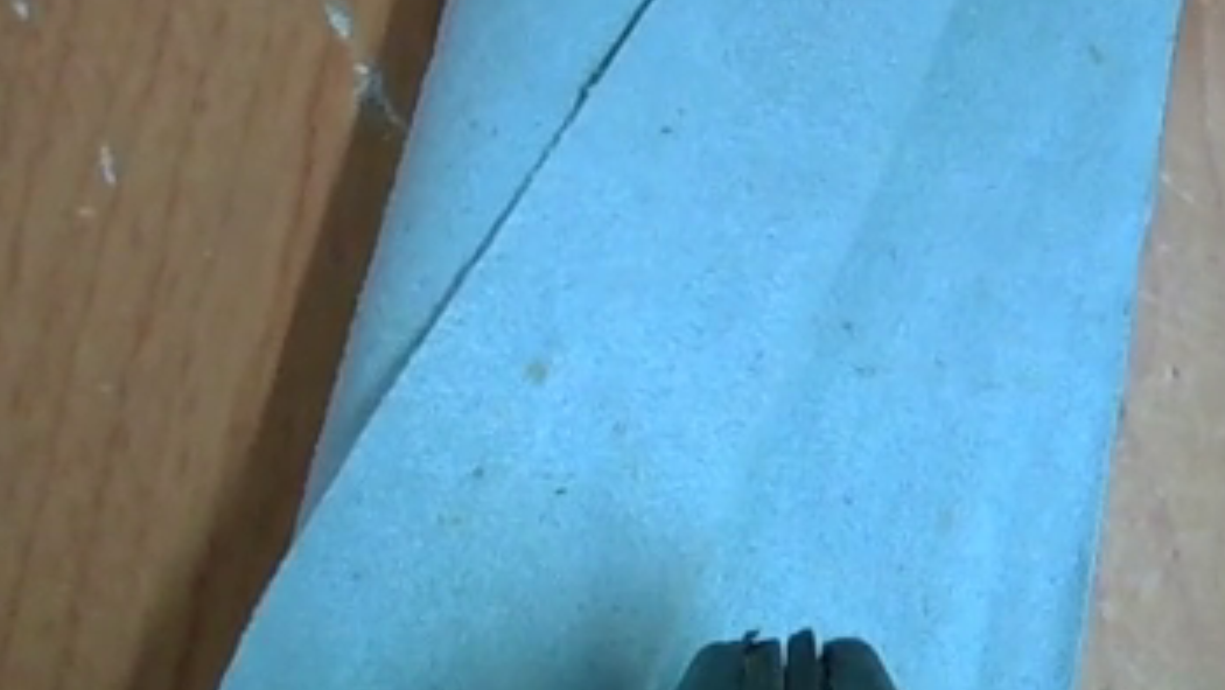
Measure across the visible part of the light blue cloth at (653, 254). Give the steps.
Physical span ≈ 6.5 cm
Edges: (399, 176), (1118, 399)
Apparent span = √((1118 - 399)² + (399 - 176)²) = 753 px
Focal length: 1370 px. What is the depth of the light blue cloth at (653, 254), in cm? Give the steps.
Depth = focal length × physical span / apparent span = 1370 × 6.5 / 753 = 11.8 cm
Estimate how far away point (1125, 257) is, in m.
0.125
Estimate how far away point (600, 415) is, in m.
0.101
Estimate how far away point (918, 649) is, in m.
0.114
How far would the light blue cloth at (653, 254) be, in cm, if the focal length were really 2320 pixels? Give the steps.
Depth = focal length × physical span / apparent span = 2320 × 6.5 / 753 = 20.0 cm
